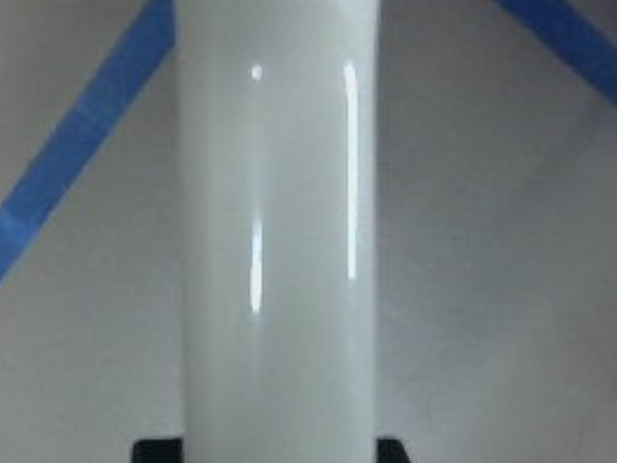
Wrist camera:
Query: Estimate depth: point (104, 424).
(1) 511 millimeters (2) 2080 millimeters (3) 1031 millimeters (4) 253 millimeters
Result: 4
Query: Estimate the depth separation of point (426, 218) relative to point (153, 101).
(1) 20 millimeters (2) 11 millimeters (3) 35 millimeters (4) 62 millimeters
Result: 3
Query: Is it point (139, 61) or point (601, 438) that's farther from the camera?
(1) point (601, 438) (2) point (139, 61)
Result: 1
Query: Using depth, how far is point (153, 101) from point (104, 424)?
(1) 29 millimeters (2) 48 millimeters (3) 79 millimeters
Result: 3
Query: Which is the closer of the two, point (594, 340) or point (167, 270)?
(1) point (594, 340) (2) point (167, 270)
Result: 2
